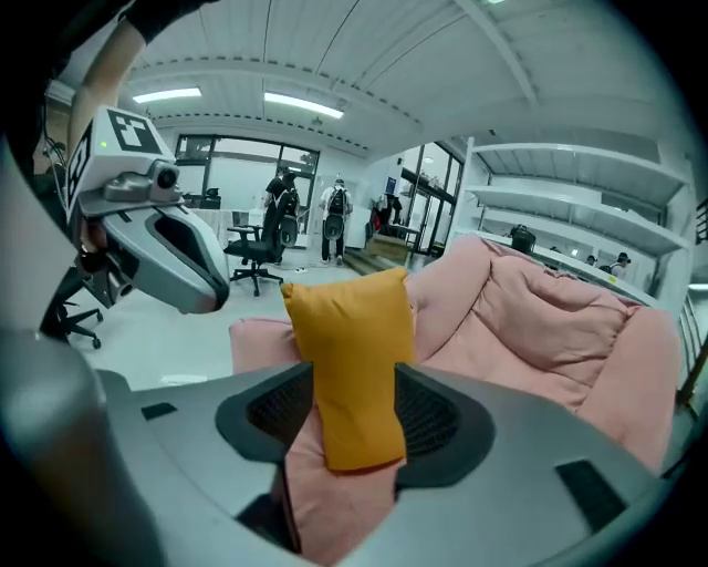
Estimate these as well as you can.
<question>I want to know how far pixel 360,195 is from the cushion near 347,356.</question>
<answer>About 4.83m</answer>
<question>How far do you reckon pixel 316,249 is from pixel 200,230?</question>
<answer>About 4.04m</answer>
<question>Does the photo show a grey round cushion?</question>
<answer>No</answer>
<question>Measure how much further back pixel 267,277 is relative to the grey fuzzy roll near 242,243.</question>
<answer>I don't see any grey fuzzy roll in this image.</answer>
